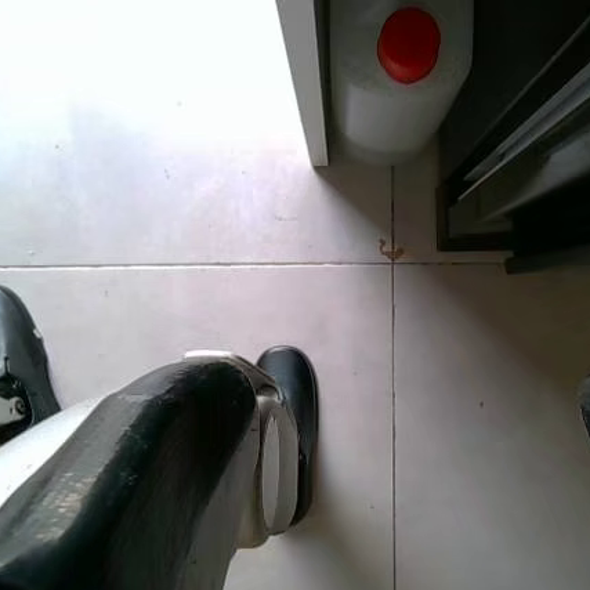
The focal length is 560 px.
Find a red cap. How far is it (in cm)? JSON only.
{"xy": [397, 62], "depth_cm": 37.1}
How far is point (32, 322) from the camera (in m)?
0.601
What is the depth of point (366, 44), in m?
0.369
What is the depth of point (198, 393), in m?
0.079
